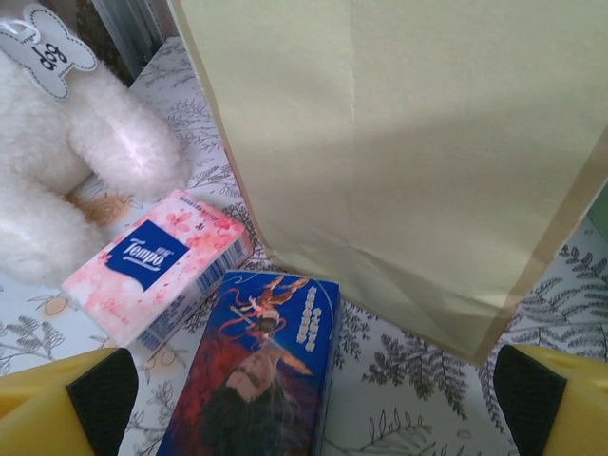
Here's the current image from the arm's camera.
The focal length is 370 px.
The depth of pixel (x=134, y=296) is 16.1 centimetres.
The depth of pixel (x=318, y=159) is 10.7 centimetres.
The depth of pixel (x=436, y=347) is 15.6 centimetres.
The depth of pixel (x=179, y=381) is 16.2 centimetres.
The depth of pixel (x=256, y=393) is 12.6 centimetres.
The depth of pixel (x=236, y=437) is 11.9 centimetres.
